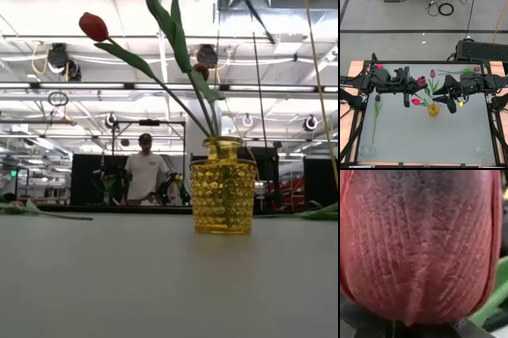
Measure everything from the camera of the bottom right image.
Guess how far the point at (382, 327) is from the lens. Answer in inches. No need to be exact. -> approx. 3 inches
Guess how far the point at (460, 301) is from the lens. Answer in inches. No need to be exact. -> approx. 3 inches
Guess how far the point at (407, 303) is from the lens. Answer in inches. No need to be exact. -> approx. 3 inches
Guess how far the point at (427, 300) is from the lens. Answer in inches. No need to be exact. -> approx. 3 inches
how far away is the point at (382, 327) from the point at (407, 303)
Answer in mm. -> approx. 7 millimeters
